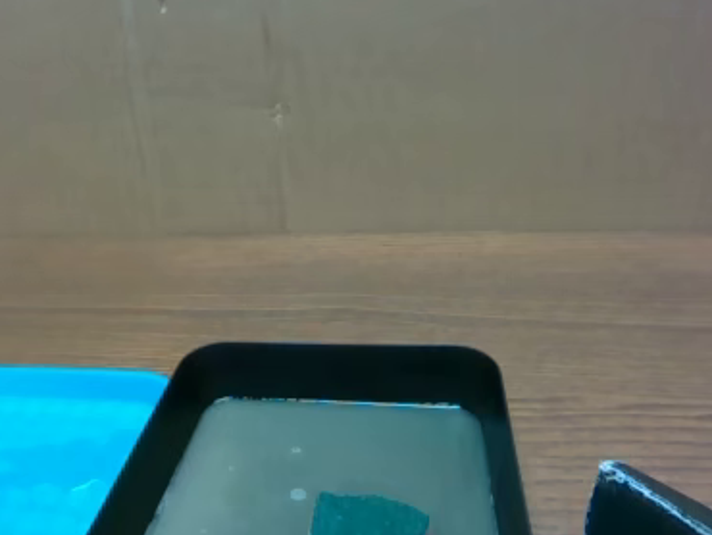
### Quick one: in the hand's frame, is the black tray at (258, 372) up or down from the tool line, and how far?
down 0.155 m

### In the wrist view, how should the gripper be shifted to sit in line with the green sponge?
right 0.039 m; down 0.165 m

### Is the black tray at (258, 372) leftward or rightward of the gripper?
left

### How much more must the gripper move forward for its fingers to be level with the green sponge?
around 0.144 m

